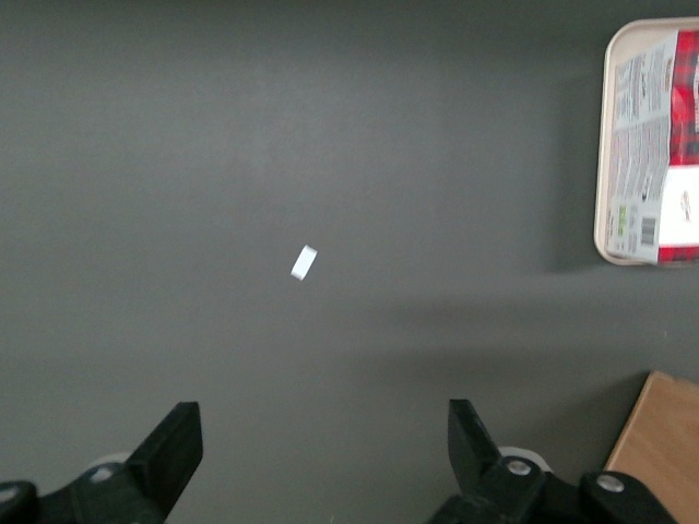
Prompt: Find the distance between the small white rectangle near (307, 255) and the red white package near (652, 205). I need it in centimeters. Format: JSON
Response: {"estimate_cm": 36.9}

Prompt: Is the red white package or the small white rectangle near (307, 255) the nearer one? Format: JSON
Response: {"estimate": "red white package"}

